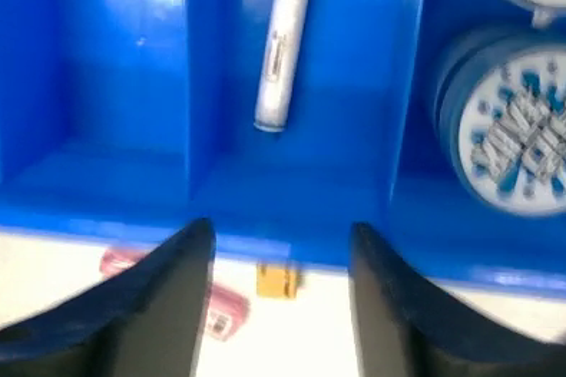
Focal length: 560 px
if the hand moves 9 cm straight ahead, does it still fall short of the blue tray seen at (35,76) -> yes
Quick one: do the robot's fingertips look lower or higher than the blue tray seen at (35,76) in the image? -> Lower.
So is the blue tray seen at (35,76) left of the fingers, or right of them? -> Left.
